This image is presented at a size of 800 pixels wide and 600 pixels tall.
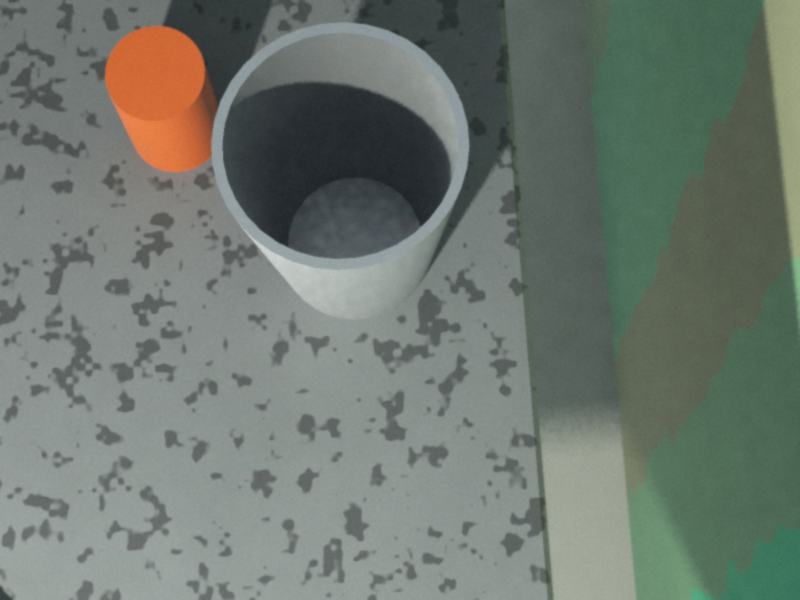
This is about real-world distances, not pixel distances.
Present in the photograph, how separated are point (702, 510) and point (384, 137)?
0.567 meters

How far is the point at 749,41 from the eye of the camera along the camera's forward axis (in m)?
0.905

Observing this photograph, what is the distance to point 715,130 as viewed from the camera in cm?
101.8

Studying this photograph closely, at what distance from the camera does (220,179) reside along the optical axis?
1.873 ft

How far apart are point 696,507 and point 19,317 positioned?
1.942 feet

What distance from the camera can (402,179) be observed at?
66.7 cm

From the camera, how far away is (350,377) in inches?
26.43

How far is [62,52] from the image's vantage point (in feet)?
2.287

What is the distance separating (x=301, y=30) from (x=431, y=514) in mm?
167

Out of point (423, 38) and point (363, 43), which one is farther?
point (423, 38)

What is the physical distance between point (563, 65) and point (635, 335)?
11.68 inches

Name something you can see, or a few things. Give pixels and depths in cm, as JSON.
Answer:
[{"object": "cup", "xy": [342, 162], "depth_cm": 66.9}]

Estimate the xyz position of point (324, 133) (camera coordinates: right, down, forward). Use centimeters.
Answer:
(-2.3, -5.1, 64.4)

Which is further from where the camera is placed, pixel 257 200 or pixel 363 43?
pixel 257 200

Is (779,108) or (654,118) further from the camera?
(654,118)

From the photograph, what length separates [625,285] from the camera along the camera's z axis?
1.480m

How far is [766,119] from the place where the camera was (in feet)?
2.877

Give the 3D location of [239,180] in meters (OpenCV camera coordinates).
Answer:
(-0.045, -0.034, 0.595)
